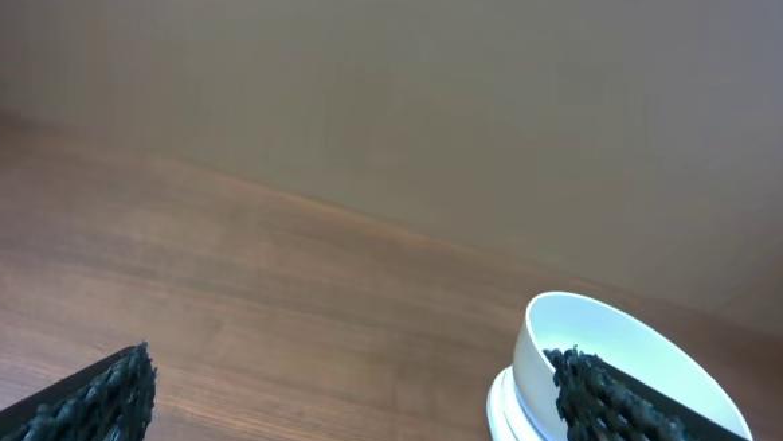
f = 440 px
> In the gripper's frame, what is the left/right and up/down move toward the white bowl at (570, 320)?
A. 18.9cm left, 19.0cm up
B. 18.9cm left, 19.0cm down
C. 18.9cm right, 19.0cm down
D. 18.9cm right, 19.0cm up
C
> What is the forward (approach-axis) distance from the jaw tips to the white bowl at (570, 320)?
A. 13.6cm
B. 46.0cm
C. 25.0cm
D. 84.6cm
C
